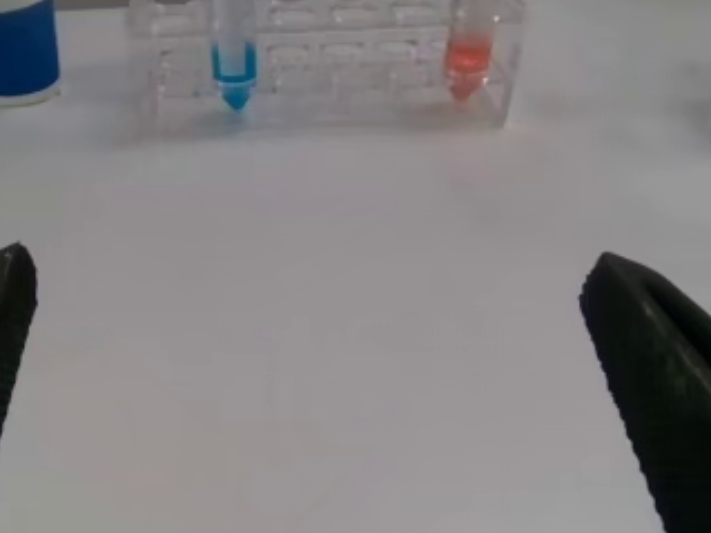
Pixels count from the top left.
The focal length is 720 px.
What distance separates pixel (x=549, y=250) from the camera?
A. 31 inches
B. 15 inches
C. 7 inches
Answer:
B
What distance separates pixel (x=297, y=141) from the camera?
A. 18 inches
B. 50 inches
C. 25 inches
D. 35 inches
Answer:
A
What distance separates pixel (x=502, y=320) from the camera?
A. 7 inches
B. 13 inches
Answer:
B
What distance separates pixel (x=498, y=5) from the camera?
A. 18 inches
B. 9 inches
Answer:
A
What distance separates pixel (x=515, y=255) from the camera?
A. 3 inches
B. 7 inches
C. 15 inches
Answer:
C
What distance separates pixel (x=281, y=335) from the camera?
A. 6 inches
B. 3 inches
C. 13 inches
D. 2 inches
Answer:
C
